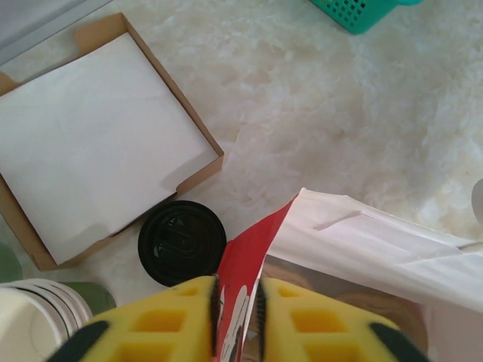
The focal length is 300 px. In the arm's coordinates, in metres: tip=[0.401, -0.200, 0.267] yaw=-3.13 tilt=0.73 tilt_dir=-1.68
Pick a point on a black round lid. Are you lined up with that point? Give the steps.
Black round lid: pixel (182, 244)
Where the gripper would land if lowered straight down: (213, 272)
Gap right in the picture ≈ -0.036 m
Gap up in the picture ≈ 0.029 m
Picture right, in the arm's axes = (cos(yaw), sin(yaw)) = (cos(-3.13), sin(-3.13)) = (-1.000, -0.012)
Picture up, in the arm's axes = (-sin(yaw), cos(yaw)) = (0.012, -1.000)
Move = gap right × picture right + gap up × picture up = -0.036 × (-1.000, -0.012) + 0.029 × (0.012, -1.000) = (0.036, -0.029) m
Goal = tip + move = (0.401, -0.200) + (0.036, -0.029) = (0.437, -0.229) m
Distance to move = √(0.036² + (-0.029)²) = 0.046 m
Lined up (within 0.02 m)? 0.046 ≥ 0.02, so no
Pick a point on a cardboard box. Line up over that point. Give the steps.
Cardboard box: pixel (96, 34)
Where the gripper would land if lowered straight down: (213, 272)
Gap right in the picture ≈ -0.145 m
Gap up in the picture ≈ 0.264 m
Picture right, in the arm's axes = (cos(yaw), sin(yaw)) = (cos(-3.13), sin(-3.13)) = (-1.000, -0.012)
Picture up, in the arm's axes = (-sin(yaw), cos(yaw)) = (0.012, -1.000)
Move = gap right × picture right + gap up × picture up = -0.145 × (-1.000, -0.012) + 0.264 × (0.012, -1.000) = (0.148, -0.262) m
Goal = tip + move = (0.401, -0.200) + (0.148, -0.262) = (0.549, -0.462) m
Distance to move = √(0.148² + (-0.262)²) = 0.301 m
Already lined up (within 0.02 m)? 0.301 ≥ 0.02, so no
